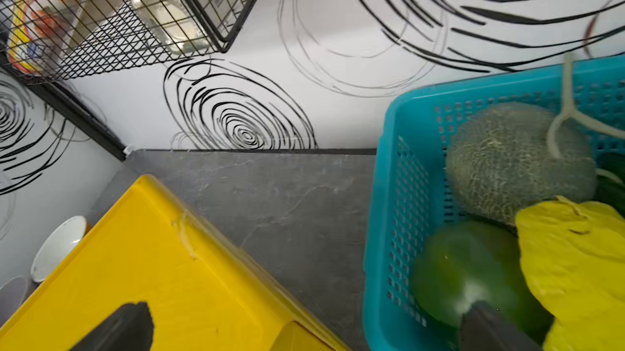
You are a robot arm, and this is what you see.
Q: Determine how far the end effector tips are from the yellow drawer at [170, 295]. (Unit: cm) Tell me briefly.
A: 14.1 cm away.
